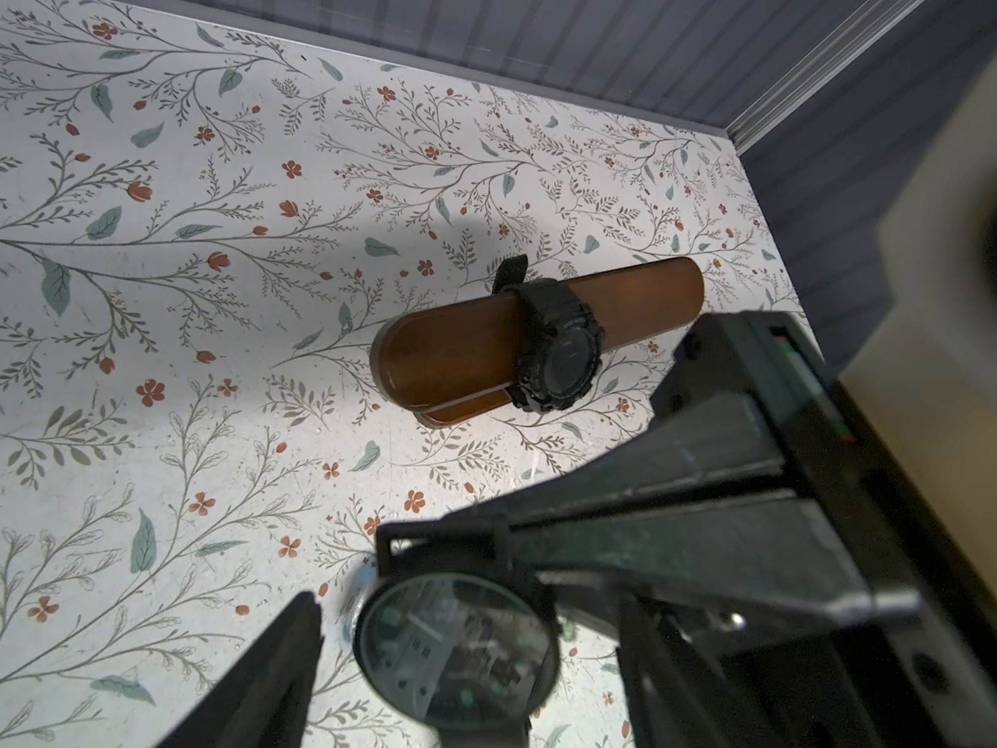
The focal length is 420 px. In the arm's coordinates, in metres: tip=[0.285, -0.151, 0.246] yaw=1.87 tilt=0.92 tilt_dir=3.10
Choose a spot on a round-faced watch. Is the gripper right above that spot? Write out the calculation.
Round-faced watch: pixel (455, 648)
Going straight down, the gripper lands at: (461, 610)
Offset right in the image ≈ -0.006 m
Offset up in the image ≈ -0.005 m
Image right, in the arm's axes = (cos(yaw), sin(yaw)) = (cos(1.87), sin(1.87)) = (-0.295, 0.956)
Image up, in the arm's axes = (-sin(yaw), cos(yaw)) = (-0.956, -0.295)
Move = offset right × image right + offset up × image up = -0.006 × (-0.295, 0.956) + (-0.005) × (-0.956, -0.295) = (0.007, -0.004) m
Target = tip + move = (0.285, -0.151) + (0.007, -0.004) = (0.292, -0.155) m
Distance to move = √(0.007² + (-0.004)²) = 0.008 m
Lined up (within 0.02 m)? 0.008 < 0.02, so yes
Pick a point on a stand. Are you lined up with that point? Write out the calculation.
Stand: pixel (445, 354)
Going straight down, the gripper lands at: (461, 610)
Offset right in the image ≈ 0.024 m (measured parallel to the ground, though from here the point appears left of the landing spot)
Offset up in the image ≈ 0.094 m
Image right, in the arm's axes = (cos(yaw), sin(yaw)) = (cos(1.87), sin(1.87)) = (-0.295, 0.956)
Image up, in the arm's axes = (-sin(yaw), cos(yaw)) = (-0.956, -0.295)
Move = offset right × image right + offset up × image up = 0.024 × (-0.295, 0.956) + 0.094 × (-0.956, -0.295) = (-0.097, -0.005) m
Target = tip + move = (0.285, -0.151) + (-0.097, -0.005) = (0.188, -0.156) m
Distance to move = √((-0.097)² + (-0.005)²) = 0.097 m
Lined up (within 0.02 m)? 0.097 ≥ 0.02, so no
